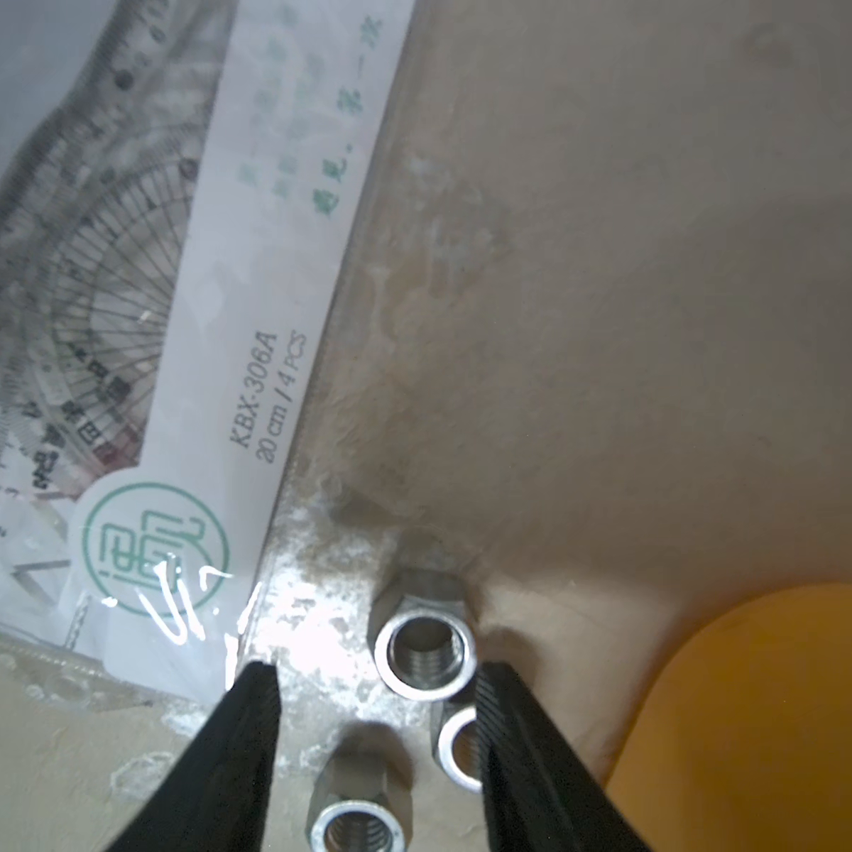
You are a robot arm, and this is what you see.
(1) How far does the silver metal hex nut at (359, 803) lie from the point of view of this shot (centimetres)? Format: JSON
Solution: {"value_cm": 12.1}
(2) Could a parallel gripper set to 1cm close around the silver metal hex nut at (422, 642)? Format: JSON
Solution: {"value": false}
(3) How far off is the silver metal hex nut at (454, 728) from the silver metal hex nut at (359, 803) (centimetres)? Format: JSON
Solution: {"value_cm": 3.3}
